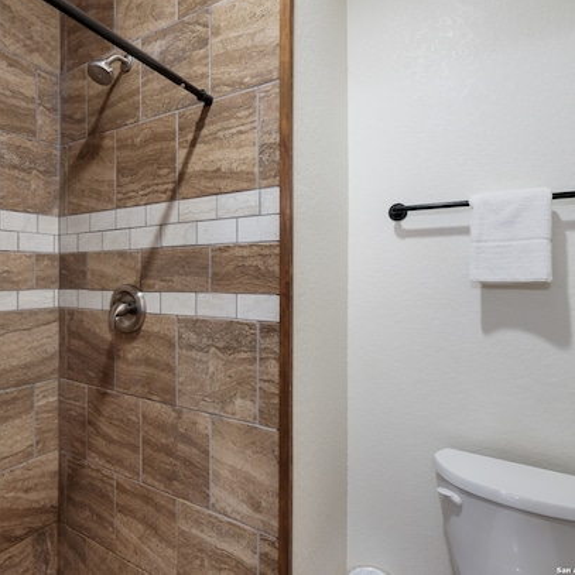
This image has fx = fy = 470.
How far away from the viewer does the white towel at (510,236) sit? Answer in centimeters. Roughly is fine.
118 centimeters

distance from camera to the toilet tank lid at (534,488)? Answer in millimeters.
1090 millimeters

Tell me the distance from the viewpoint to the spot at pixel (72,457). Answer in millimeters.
1539 millimeters

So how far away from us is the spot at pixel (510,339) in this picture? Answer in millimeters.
1239 millimeters

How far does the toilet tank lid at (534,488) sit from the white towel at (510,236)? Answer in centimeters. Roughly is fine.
59 centimeters

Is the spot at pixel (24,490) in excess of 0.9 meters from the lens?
Yes

